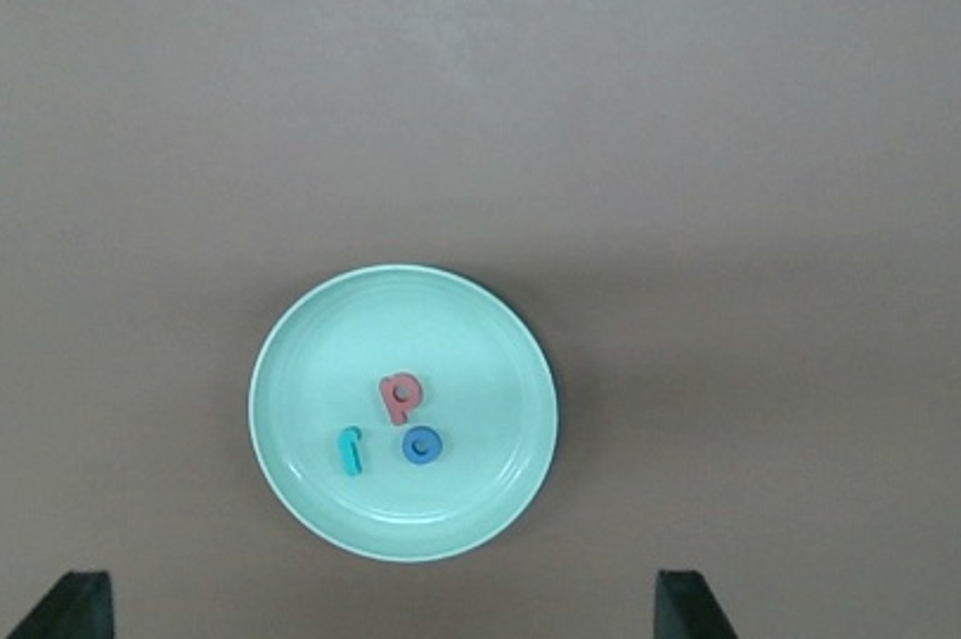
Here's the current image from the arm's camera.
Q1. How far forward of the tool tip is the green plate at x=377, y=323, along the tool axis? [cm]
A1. about 43.1 centimetres

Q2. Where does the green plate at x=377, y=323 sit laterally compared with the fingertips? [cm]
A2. 3.4 centimetres left

